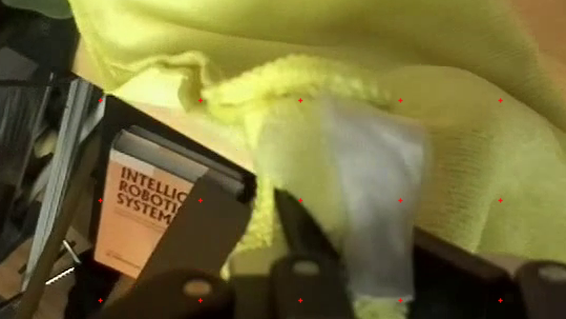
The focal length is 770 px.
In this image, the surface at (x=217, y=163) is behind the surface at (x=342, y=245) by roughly 88.1 cm.
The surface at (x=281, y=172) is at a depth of 15.8 cm.
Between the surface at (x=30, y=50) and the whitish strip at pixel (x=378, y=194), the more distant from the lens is the surface at (x=30, y=50).
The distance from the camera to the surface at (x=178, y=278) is 12.2 cm.
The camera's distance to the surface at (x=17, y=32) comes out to 43.1 cm.
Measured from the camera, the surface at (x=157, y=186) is 102.3 cm away.
